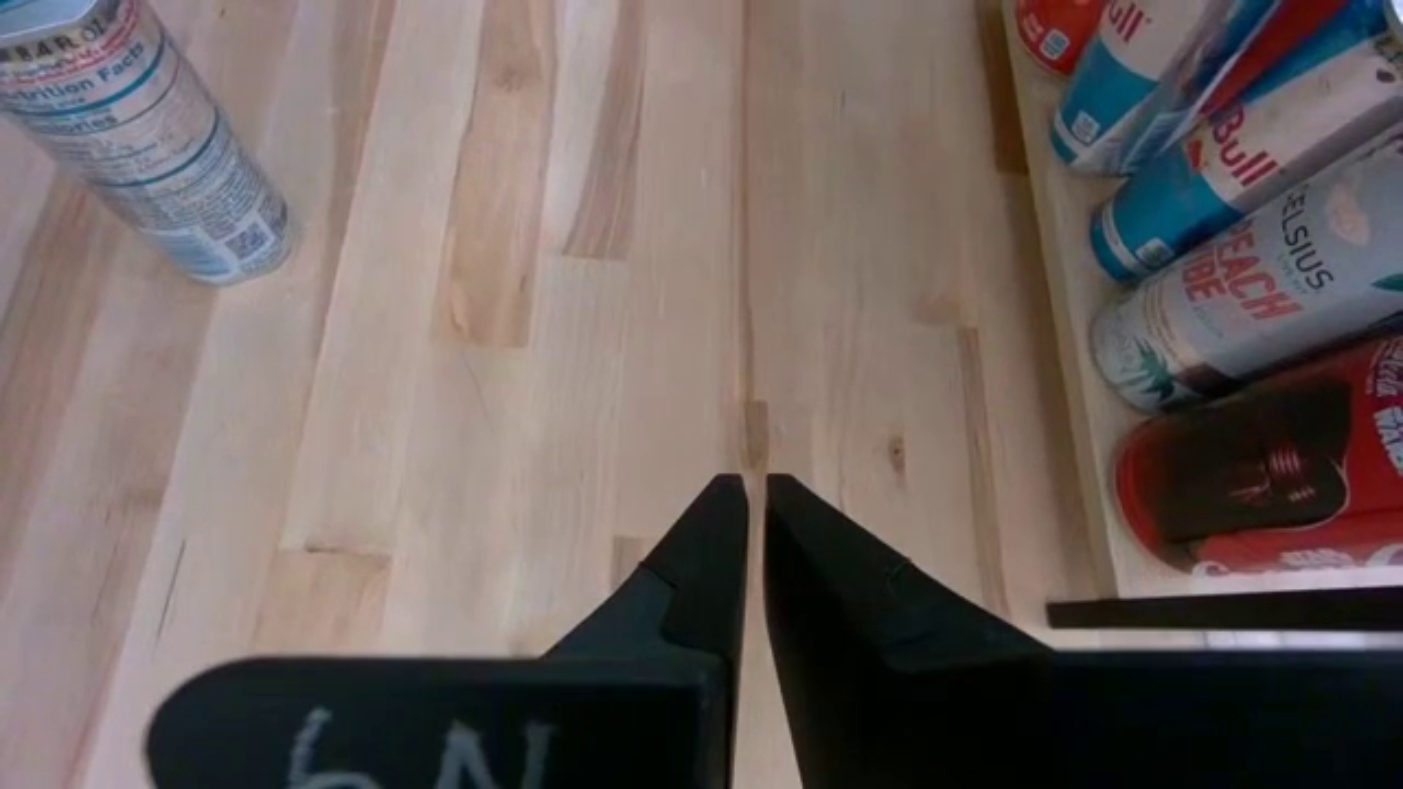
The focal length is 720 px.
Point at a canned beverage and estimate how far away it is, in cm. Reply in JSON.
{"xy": [104, 95], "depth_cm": 20.9}
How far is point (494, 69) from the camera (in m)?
0.36
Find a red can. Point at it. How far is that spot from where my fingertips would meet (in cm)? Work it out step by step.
Where the fingertips would meet: pixel (763, 508), depth: about 10.9 cm
Red can: pixel (1259, 478), depth: about 22.2 cm
Ahead = object depth - fingertip depth = 22.2 - 10.9 = 11.3 cm
Right of the fingertips: about 16.8 cm
Down from the fingertips: about 1.1 cm
Distance = sqrt(ahead^2 + right^2 + down^2) = sqrt(11.3^2 + 16.8^2 + 1.1^2) = 20.3 cm
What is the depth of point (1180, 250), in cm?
28.8
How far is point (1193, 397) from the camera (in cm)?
27.3
